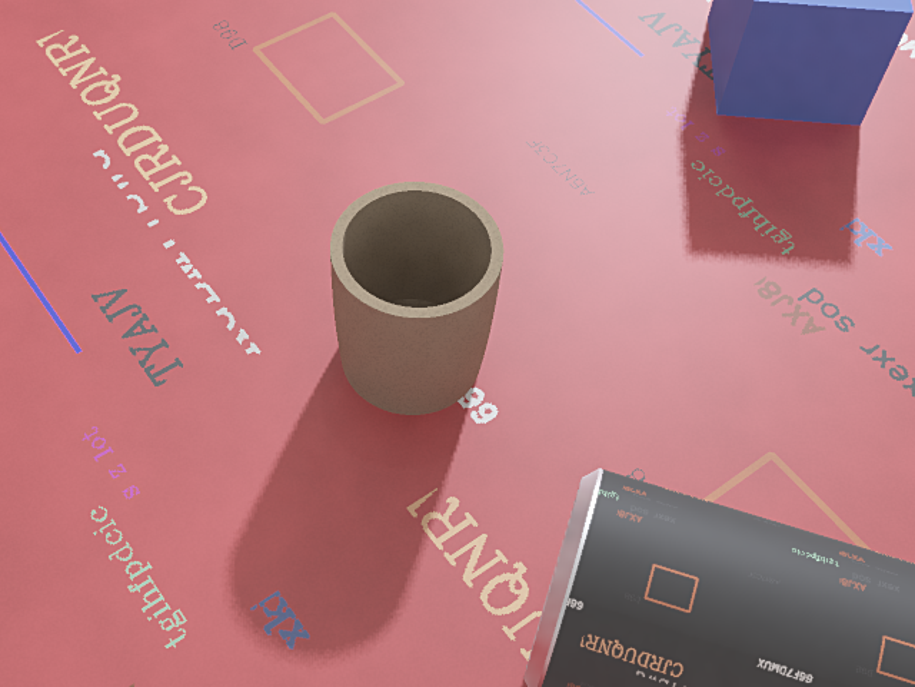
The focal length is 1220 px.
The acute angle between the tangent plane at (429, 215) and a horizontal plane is 90 degrees.
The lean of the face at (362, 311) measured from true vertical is 1 degree.
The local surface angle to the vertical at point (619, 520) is 79 degrees.
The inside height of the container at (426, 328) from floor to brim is 2 inches.
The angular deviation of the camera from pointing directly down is 34 degrees.
